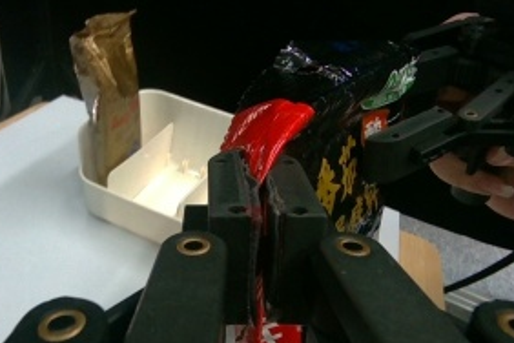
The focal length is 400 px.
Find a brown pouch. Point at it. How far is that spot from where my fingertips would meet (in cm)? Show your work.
Where the fingertips would meet: pixel (247, 198), depth ≈ 11.4 cm
Brown pouch: pixel (108, 90), depth ≈ 34.4 cm
Forward = object depth - fingertip depth = 34.4 - 11.4 = 23.0 cm
Right of the fingertips ≈ -10.1 cm
Down from the fingertips ≈ -7.8 cm
Distance = √(forward² + right² + down²) = √(23.0² + (-10.1)² + (-7.8)²) = 26.3 cm
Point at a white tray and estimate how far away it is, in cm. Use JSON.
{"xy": [128, 203], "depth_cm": 36.2}
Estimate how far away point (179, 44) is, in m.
1.065
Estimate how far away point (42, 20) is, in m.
1.388
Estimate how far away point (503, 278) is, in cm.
133.8
